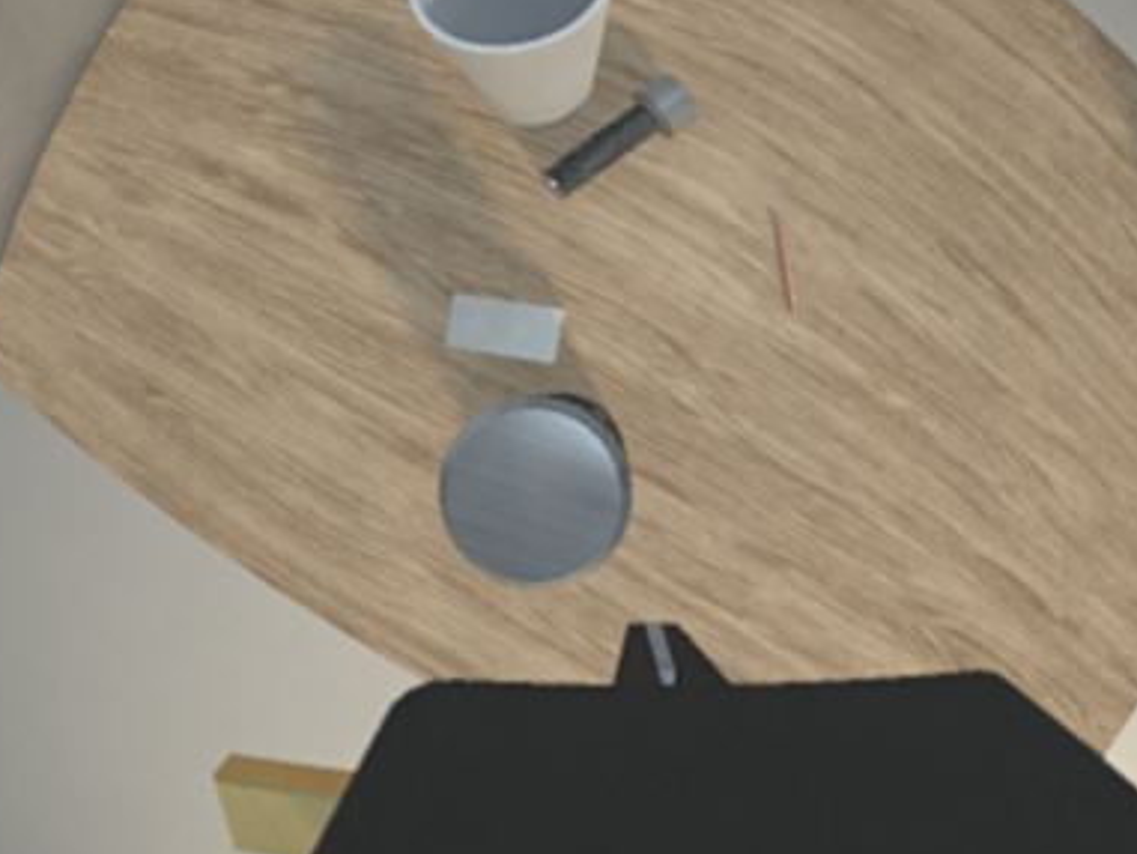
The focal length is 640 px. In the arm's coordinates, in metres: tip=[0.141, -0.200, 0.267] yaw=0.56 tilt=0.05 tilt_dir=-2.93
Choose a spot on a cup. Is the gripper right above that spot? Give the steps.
Cup: pixel (517, 10)
Spot straight below the gripper: (627, 479)
Offset right in the picture ≈ -0.059 m
Offset up in the picture ≈ 0.241 m
Picture right, in the arm's axes = (cos(yaw), sin(yaw)) = (cos(0.56), sin(0.56)) = (0.847, 0.531)
Picture up, in the arm's axes = (-sin(yaw), cos(yaw)) = (-0.531, 0.847)
Move = offset right × picture right + offset up × picture up = -0.059 × (0.847, 0.531) + 0.241 × (-0.531, 0.847) = (-0.178, 0.173) m
Target = tip + move = (0.141, -0.200) + (-0.178, 0.173) = (-0.037, -0.027) m
Length of the move = √((-0.178)² + 0.173²) = 0.248 m
Lined up (within 0.02 m)? 0.248 ≥ 0.02, so no
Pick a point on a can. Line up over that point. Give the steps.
Can: pixel (538, 491)
Spot straight below the gripper: (627, 479)
Offset right in the picture ≈ -0.032 m
Offset up in the picture ≈ 0.013 m
Picture right, in the arm's axes = (cos(yaw), sin(yaw)) = (cos(0.56), sin(0.56)) = (0.847, 0.531)
Picture up, in the arm's axes = (-sin(yaw), cos(yaw)) = (-0.531, 0.847)
Move = offset right × picture right + offset up × picture up = -0.032 × (0.847, 0.531) + 0.013 × (-0.531, 0.847) = (-0.034, -0.006) m
Target = tip + move = (0.141, -0.200) + (-0.034, -0.006) = (0.107, -0.206) m
Length of the move = √((-0.034)² + (-0.006)²) = 0.035 m
Lined up already (within 0.02 m)? 0.035 ≥ 0.02, so no
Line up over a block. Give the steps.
Block: pixel (505, 329)
Spot straight below the gripper: (627, 479)
Offset right in the picture ≈ -0.062 m
Offset up in the picture ≈ 0.074 m
Picture right, in the arm's axes = (cos(yaw), sin(yaw)) = (cos(0.56), sin(0.56)) = (0.847, 0.531)
Picture up, in the arm's axes = (-sin(yaw), cos(yaw)) = (-0.531, 0.847)
Move = offset right × picture right + offset up × picture up = -0.062 × (0.847, 0.531) + 0.074 × (-0.531, 0.847) = (-0.092, 0.030) m
Target = tip + move = (0.141, -0.200) + (-0.092, 0.030) = (0.049, -0.170) m
Length of the move = √((-0.092)² + 0.030²) = 0.097 m
Lined up already (within 0.02 m)? 0.097 ≥ 0.02, so no
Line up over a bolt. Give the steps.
Bolt: pixel (625, 132)
Spot straight below the gripper: (627, 479)
Offset right in the picture ≈ -0.005 m
Offset up in the picture ≈ 0.174 m
Picture right, in the arm's axes = (cos(yaw), sin(yaw)) = (cos(0.56), sin(0.56)) = (0.847, 0.531)
Picture up, in the arm's axes = (-sin(yaw), cos(yaw)) = (-0.531, 0.847)
Move = offset right × picture right + offset up × picture up = -0.005 × (0.847, 0.531) + 0.174 × (-0.531, 0.847) = (-0.097, 0.145) m
Target = tip + move = (0.141, -0.200) + (-0.097, 0.145) = (0.044, -0.055) m
Length of the move = √((-0.097)² + 0.145²) = 0.174 m
Lined up already (within 0.02 m)? 0.174 ≥ 0.02, so no
